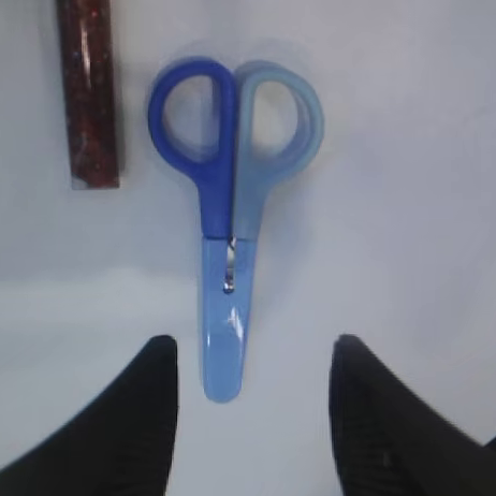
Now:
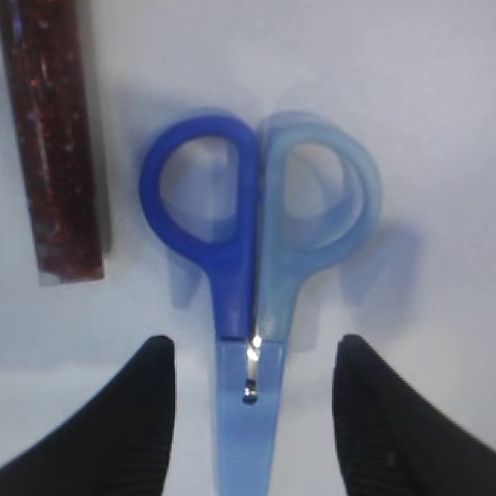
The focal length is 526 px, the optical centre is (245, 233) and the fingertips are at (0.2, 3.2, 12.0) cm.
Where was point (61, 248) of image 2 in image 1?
[90, 159]
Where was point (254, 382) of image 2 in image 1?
[232, 277]
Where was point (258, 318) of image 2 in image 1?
[235, 222]
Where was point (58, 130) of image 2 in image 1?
[93, 66]
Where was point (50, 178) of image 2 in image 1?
[85, 102]
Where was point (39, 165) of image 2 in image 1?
[77, 92]
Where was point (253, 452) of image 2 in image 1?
[231, 334]
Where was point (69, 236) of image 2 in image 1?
[96, 149]
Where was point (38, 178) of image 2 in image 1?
[76, 101]
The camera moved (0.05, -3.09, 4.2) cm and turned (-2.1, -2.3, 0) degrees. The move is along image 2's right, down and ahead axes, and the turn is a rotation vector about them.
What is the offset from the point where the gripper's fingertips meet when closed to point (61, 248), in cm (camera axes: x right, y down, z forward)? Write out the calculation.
In image 1: (90, 159)
Lens distortion: small
With the camera's turn undone = (90, 159) rotated by (2.1, 2.3, 0) degrees = (112, 140)
Disparity in y = 140 - 248 = -108 px
Pixels from centre = 140 - 233 = -93 px
Depth = (focal length * move down - pixels from centre * move ahead) / disparity = (526 * (-3.09) - (-93) * 4.2) / (-108) = (-1625.34 - (-390.6)) / (-108) = -1234.74 / (-108) = 11.4 cm
Right of the camera = (x - centre x) * depth / focal length = (61 - 245) * 11.4 / 526 = -4.0 cm
Down from the camera = (y - centre y) * depth / focal length = (248 - 233) * 11.4 / 526 = 0.3 cm
From the fingertips = (right, down, depth) - fingertips = (-4.0, 0.3, 11.4) - (0.2, 3.2, 12.0) = (-4.2, -2.9, -0.6) cm
Would closing now pinch that exact spot? no
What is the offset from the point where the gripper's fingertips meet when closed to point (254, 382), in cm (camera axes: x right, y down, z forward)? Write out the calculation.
In image 1: (232, 277)
Lens distortion: small
With the camera's turn undone = (232, 277) rotated by (2.1, 2.3, 0) degrees = (253, 258)
Disparity in y = 258 - 382 = -124 px
Pixels from centre = 258 - 233 = 25 px
Depth = (focal length * move down - pixels from centre * move ahead) / disparity = (526 * (-3.09) - 25 * 4.2) / (-124) = (-1625.34 - 105) / (-124) = -1730.34 / (-124) = 14.0 cm
Right of the camera = (x - centre x) * depth / focal length = (254 - 245) * 14.0 / 526 = 0.2 cm
Down from the camera = (y - centre y) * depth / focal length = (382 - 233) * 14.0 / 526 = 4.0 cm
From the fingertips = (right, down, depth) - fingertips = (0.2, 4.0, 14.0) - (0.2, 3.2, 12.0) = (0.0, 0.8, 2.0) cm
Would closing now pinch that exact spot? no
